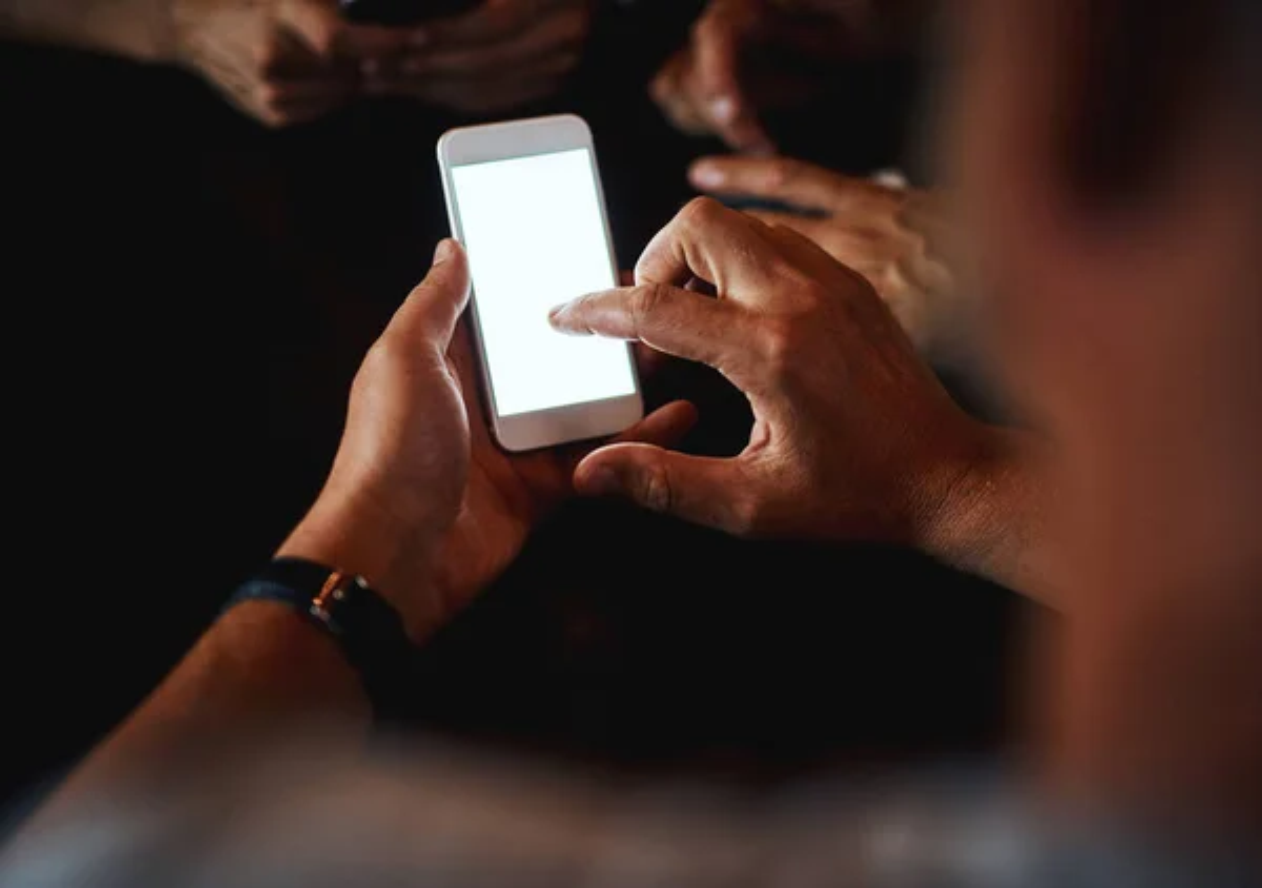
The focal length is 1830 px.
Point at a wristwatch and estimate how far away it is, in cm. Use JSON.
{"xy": [341, 619], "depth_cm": 67.9}
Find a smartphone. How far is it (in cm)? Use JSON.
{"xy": [535, 274], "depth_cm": 80.1}
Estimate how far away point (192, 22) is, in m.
0.958
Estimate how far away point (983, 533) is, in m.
0.759
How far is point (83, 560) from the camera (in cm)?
74.5
